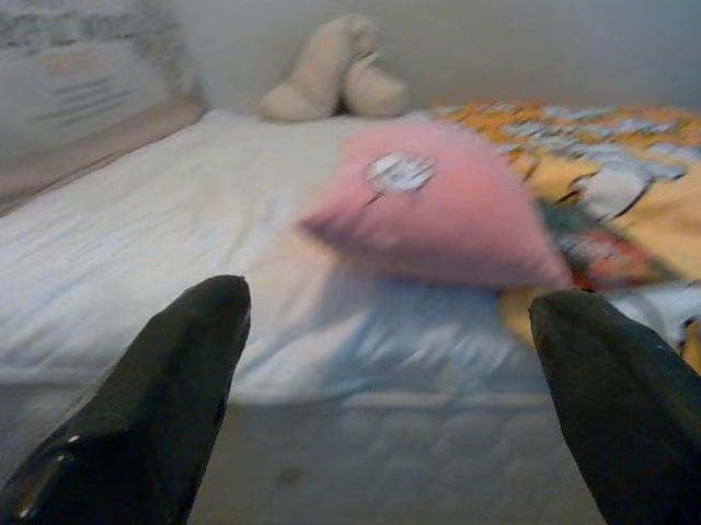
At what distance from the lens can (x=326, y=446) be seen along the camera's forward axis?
507 mm

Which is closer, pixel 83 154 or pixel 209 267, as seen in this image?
pixel 209 267

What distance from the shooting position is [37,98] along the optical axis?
884 millimetres

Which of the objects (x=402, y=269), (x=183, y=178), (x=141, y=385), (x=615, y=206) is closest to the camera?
(x=141, y=385)

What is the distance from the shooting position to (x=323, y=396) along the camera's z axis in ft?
1.538

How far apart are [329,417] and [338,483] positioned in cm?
10.9

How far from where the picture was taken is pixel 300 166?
90.7 cm

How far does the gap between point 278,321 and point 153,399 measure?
1.434 feet

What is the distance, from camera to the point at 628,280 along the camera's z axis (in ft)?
1.579

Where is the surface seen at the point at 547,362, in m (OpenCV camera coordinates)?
(0.041, 0.021, 0.096)

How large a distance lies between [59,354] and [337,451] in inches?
12.76

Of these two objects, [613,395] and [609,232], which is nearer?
[613,395]

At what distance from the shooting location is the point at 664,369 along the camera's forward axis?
0.067 metres

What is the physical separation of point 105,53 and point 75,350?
0.923 meters

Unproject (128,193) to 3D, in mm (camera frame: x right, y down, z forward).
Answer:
(-409, -128, 806)

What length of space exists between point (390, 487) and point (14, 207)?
782 millimetres

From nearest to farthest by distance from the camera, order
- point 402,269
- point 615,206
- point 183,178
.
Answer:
point 402,269 → point 615,206 → point 183,178

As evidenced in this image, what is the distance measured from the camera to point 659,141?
103.2 cm

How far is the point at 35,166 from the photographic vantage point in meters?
0.867

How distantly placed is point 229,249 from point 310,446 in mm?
268

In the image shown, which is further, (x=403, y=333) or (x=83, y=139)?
(x=83, y=139)

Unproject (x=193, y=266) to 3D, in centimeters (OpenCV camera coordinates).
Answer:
(-20.2, 0.3, 56.0)

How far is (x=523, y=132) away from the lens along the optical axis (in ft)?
3.688
